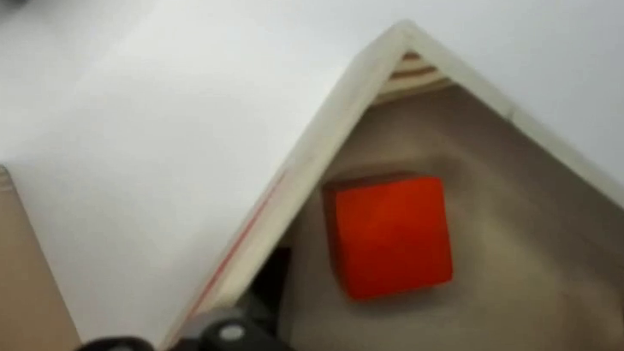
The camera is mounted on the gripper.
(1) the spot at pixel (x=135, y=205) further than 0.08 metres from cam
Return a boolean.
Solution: true
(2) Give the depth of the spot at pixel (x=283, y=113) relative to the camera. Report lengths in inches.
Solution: approx. 7.6 inches
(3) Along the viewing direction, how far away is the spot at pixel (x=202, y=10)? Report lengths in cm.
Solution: approx. 18.9 centimetres
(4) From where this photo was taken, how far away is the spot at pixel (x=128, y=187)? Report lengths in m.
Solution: approx. 0.189 metres
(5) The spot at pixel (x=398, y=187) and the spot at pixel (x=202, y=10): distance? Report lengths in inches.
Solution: approx. 3.1 inches
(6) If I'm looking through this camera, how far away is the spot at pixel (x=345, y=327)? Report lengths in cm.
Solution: approx. 19.6 centimetres
